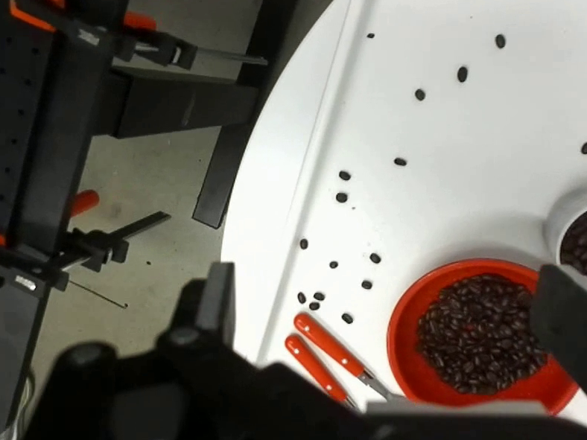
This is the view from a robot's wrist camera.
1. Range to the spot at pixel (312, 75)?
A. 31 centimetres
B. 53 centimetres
B. 53 centimetres
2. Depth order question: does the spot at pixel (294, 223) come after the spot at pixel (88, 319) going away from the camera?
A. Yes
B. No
B. No
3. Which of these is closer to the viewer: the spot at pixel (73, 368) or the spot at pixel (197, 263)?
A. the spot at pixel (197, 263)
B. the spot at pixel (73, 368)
B. the spot at pixel (73, 368)
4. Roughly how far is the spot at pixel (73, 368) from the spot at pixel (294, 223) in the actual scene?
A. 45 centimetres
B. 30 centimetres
A. 45 centimetres
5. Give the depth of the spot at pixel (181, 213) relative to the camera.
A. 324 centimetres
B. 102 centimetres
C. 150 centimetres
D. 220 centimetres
C. 150 centimetres
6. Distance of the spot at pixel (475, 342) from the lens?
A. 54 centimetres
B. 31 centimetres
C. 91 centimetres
A. 54 centimetres
